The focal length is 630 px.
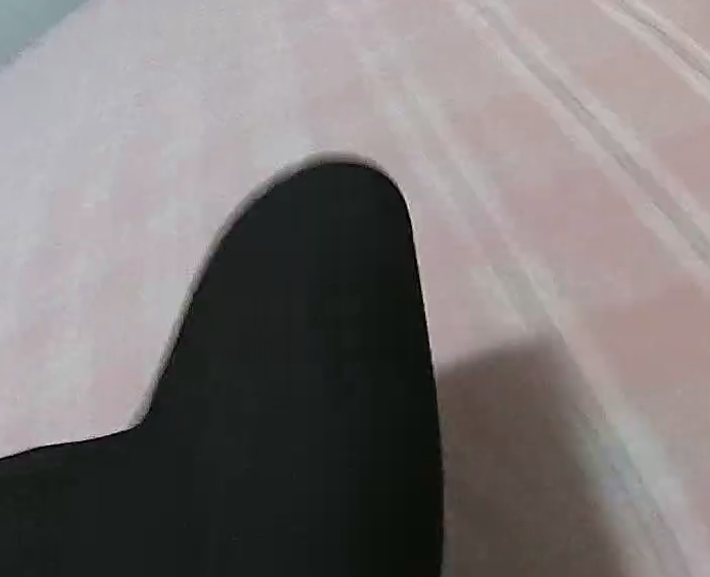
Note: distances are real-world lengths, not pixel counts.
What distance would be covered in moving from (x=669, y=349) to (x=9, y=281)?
1.442 ft

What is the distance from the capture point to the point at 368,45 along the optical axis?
40.1 centimetres

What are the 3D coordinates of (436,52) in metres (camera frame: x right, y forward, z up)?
(0.050, 0.360, 0.143)

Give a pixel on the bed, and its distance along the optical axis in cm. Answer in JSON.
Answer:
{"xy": [683, 271], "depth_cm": 20.2}

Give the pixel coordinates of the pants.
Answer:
(306, 424)

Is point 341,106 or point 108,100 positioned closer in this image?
point 341,106

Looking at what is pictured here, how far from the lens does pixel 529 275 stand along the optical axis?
0.749 ft

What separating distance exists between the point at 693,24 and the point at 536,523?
0.921 ft

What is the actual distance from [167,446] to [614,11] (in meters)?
0.33

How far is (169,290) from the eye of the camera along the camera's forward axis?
12.62 inches

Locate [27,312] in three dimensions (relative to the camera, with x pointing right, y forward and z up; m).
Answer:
(-0.219, 0.388, -0.008)

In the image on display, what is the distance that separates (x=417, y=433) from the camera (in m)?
0.12

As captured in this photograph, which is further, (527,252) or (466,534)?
(527,252)

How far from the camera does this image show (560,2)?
34.7cm

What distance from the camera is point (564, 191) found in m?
0.25

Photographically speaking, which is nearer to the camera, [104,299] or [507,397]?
[507,397]

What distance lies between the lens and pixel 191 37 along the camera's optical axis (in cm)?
59.9

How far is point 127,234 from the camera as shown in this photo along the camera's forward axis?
381mm

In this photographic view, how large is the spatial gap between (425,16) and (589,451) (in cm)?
31.9
